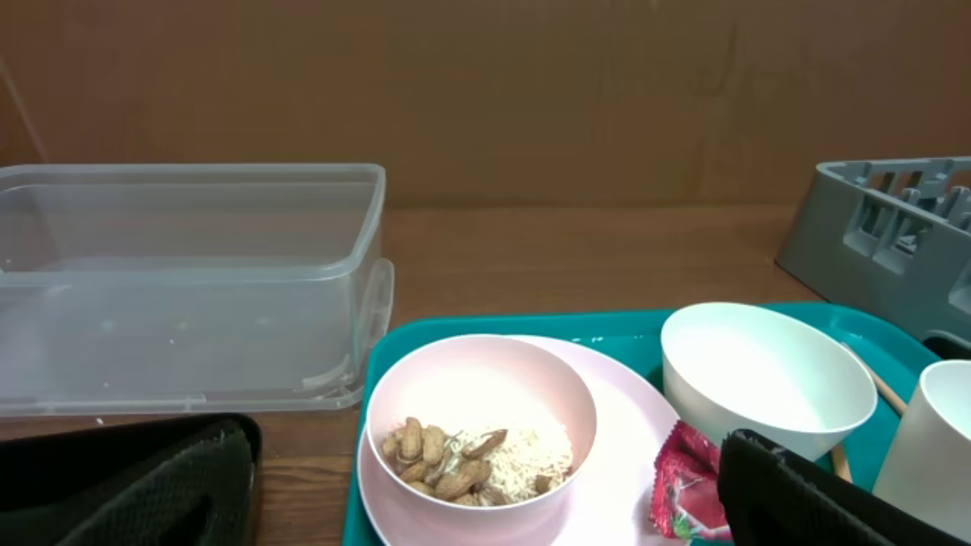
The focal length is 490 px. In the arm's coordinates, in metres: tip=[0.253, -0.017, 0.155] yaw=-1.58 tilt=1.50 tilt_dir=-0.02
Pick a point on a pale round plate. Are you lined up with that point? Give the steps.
Pale round plate: at (601, 517)
Going straight down, the gripper lands: below the picture
Error right in the picture ≈ 0.065 m
Error up in the picture ≈ 0.091 m
Picture right, in the arm's axes = (cos(yaw), sin(yaw)) = (cos(-1.58), sin(-1.58)) = (-0.009, -1.000)
Picture up, in the arm's axes = (-sin(yaw), cos(yaw)) = (1.000, -0.009)
Move = error right × picture right + error up × picture up = 0.065 × (-0.009, -1.000) + 0.091 × (1.000, -0.009) = (0.090, -0.066) m
Target = tip + move = (0.253, -0.017) + (0.090, -0.066) = (0.343, -0.083) m
Length of the move = √(0.090² + (-0.066)²) = 0.112 m
Lined up (within 0.02 m)? 0.112 ≥ 0.02, so no
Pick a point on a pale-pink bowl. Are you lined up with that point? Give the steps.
Pale-pink bowl: at (463, 384)
Going straight down, the gripper lands: below the picture
Error right in the picture ≈ -0.010 m
Error up in the picture ≈ 0.176 m
Picture right, in the arm's axes = (cos(yaw), sin(yaw)) = (cos(-1.58), sin(-1.58)) = (-0.009, -1.000)
Picture up, in the arm's axes = (-sin(yaw), cos(yaw)) = (1.000, -0.009)
Move = error right × picture right + error up × picture up = -0.010 × (-0.009, -1.000) + 0.176 × (1.000, -0.009) = (0.176, 0.008) m
Target = tip + move = (0.253, -0.017) + (0.176, 0.008) = (0.429, -0.009) m
Length of the move = √(0.176² + 0.008²) = 0.176 m
Lined up (within 0.02 m)? 0.176 ≥ 0.02, so no
